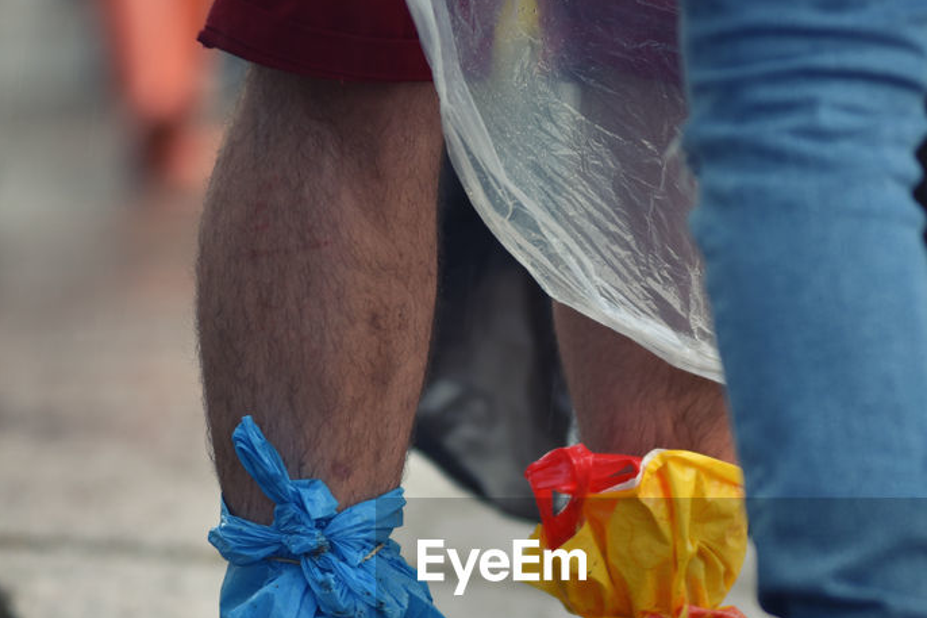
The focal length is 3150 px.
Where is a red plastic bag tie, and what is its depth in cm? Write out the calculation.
Position in the image: (573, 486)
Opposite edges: (538, 515), (624, 453)
Size in the image = sqrt((624 - 538)**2 + (515 - 453)**2) = 106 px
Real size ~ 7.0 cm
Distance from the camera = focal length * real size / size in the image = 3150 * 7.0 / 106 = 208.0 cm
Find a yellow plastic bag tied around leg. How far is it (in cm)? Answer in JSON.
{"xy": [634, 576], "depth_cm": 205.9}
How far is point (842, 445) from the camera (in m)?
1.62
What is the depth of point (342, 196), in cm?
198.0
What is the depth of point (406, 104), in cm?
199.3
